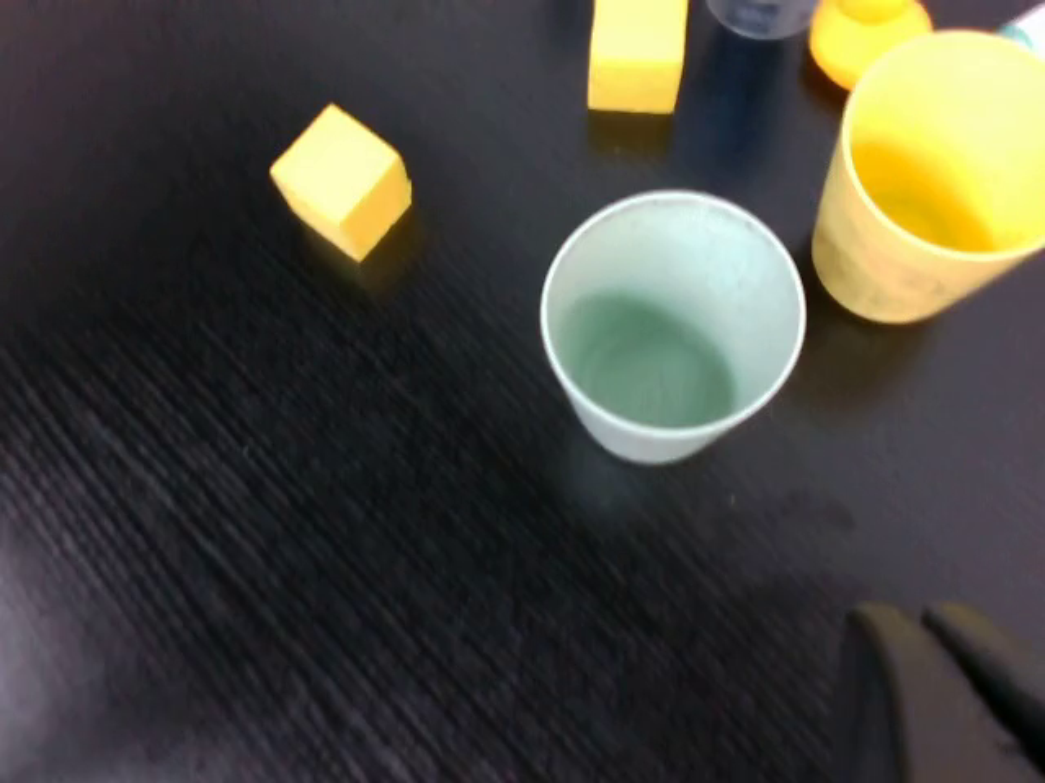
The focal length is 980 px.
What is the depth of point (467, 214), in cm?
43.4
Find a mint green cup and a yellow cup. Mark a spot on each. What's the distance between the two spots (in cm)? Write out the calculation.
Mint green cup: at (673, 325), depth: about 40.2 cm
Yellow cup: at (939, 170), depth: about 41.4 cm
Gap in the image plane: about 13.0 cm
Depth gap = 41.4 - 40.2 = 1.2 cm
Straight-line distance = sqrt(gap in the image plane^2 + depth gap^2) = sqrt(13.0^2 + 1.2^2) = 13.1 cm
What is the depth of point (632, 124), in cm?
44.6
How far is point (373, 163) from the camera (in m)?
0.41
